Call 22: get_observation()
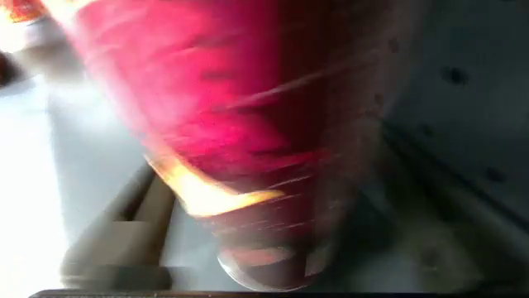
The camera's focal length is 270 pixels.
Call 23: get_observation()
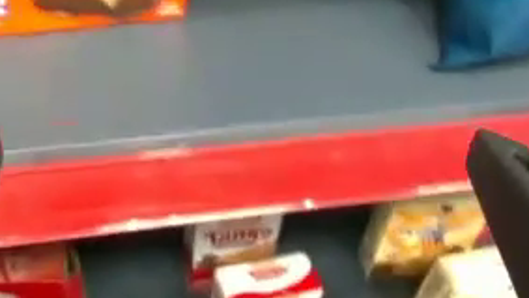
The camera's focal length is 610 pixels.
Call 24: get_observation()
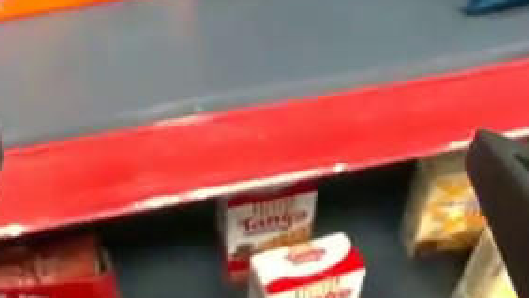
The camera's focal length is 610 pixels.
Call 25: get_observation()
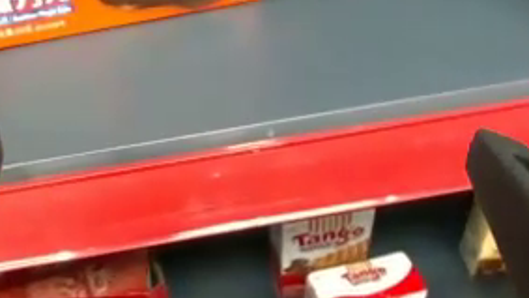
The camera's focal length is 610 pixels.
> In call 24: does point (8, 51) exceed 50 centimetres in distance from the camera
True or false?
false
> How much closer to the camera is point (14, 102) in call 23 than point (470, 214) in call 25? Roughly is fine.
38 centimetres
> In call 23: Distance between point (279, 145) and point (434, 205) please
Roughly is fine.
40 centimetres
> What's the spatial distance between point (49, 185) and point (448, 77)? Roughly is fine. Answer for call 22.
29 centimetres
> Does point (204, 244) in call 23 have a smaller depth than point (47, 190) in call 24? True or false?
false
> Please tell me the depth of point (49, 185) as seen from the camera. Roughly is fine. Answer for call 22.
23 centimetres
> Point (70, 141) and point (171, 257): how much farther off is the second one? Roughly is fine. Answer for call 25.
44 centimetres
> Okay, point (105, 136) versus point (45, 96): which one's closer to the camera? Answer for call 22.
point (105, 136)
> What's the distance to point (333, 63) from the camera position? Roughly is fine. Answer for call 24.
32 centimetres
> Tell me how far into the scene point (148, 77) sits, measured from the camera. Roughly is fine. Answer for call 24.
31 centimetres
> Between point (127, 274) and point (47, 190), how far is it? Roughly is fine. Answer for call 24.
44 centimetres
